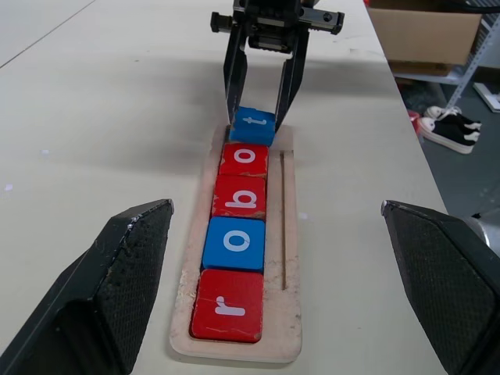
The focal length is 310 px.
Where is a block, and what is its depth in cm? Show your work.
Location: (228, 306)
Edge pixels: (225, 340), (231, 271)
Size in pixels = √((231 − 225)² + (340 − 271)²) = 69 px
Actual size ≈ 3.1 cm
Depth = focal length × actual size / size in pixels = 310 × 3.1 / 69 = 13.9 cm
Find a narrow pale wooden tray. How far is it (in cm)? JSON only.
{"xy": [280, 344], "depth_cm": 13.5}
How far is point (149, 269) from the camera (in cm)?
8.0
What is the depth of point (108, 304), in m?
0.061
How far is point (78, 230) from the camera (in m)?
0.175
